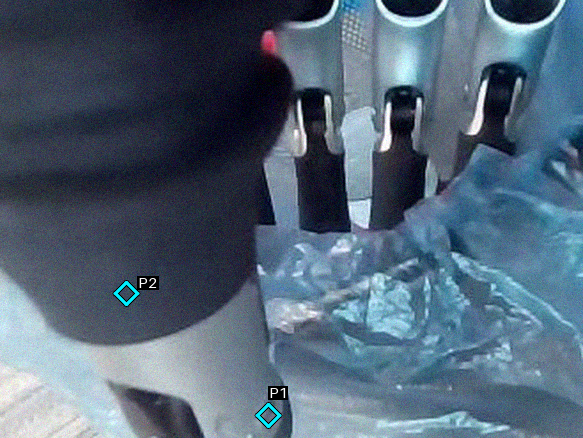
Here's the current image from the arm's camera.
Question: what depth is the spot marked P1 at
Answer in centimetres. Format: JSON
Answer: {"estimate_cm": 9.8}

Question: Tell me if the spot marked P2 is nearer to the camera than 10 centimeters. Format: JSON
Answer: {"estimate": true}

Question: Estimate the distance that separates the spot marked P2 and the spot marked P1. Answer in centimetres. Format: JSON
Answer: {"estimate_cm": 4.7}

